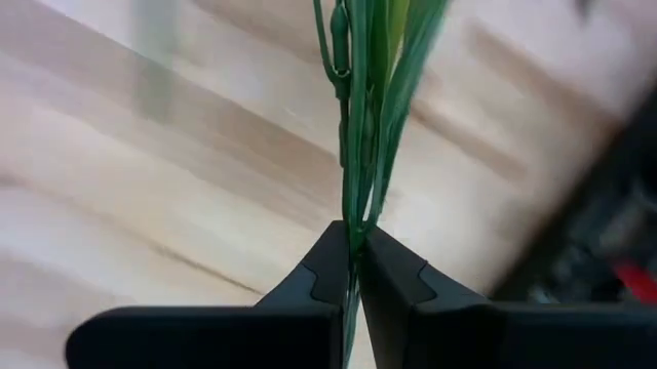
Operator: Kindly provide the distance between the point at (506, 231) and the point at (258, 185).
[A] 7.5 cm [B] 14.0 cm [C] 26.4 cm
Robot: B
Operator: Please report the distance between the lens and the point at (506, 231).
[A] 18.6 cm [B] 26.9 cm [C] 38.8 cm
Robot: A
Operator: Can you estimate how far the point at (583, 109) is from the point at (609, 202)?
[A] 3.4 cm [B] 2.4 cm [C] 4.9 cm
Robot: C
